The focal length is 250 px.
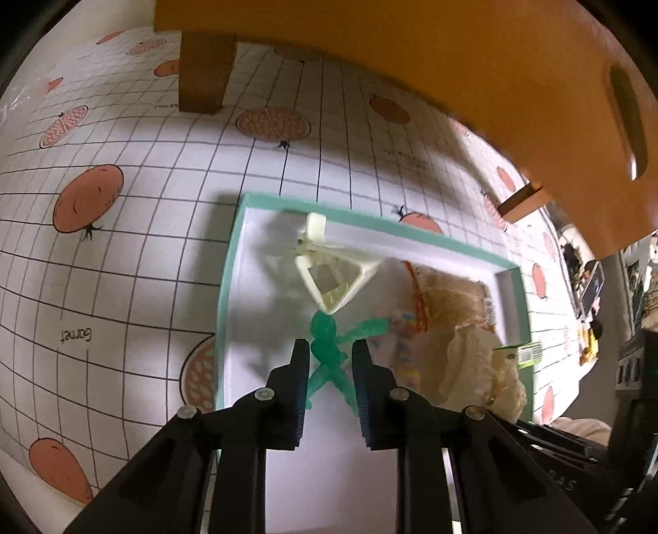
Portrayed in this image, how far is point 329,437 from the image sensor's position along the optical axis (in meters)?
0.140

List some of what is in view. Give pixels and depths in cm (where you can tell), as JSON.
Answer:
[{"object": "orange wooden tabletop", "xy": [452, 62]}, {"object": "cream plastic clip", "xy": [341, 279], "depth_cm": 14.0}, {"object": "pomegranate-print mat", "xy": [103, 247]}]

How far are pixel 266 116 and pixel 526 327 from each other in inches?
14.11

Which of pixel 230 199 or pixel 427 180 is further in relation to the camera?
pixel 427 180

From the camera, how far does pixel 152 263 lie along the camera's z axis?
13.4cm

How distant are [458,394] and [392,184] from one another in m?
0.198

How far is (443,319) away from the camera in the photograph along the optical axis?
0.562 feet

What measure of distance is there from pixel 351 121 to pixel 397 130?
70 millimetres

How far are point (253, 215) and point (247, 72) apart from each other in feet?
0.771

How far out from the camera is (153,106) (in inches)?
6.41

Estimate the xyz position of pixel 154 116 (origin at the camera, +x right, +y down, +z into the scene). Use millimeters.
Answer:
(-167, -159, 160)

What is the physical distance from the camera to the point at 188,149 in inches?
6.50

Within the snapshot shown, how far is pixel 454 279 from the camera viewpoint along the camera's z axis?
188 millimetres

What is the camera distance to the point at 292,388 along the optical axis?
8.5cm

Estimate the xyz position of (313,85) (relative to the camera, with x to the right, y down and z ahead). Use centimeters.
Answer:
(-1.9, -25.2, 25.3)

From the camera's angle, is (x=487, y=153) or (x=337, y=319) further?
(x=487, y=153)

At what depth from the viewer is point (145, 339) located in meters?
0.120

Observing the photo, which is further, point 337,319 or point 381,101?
point 381,101
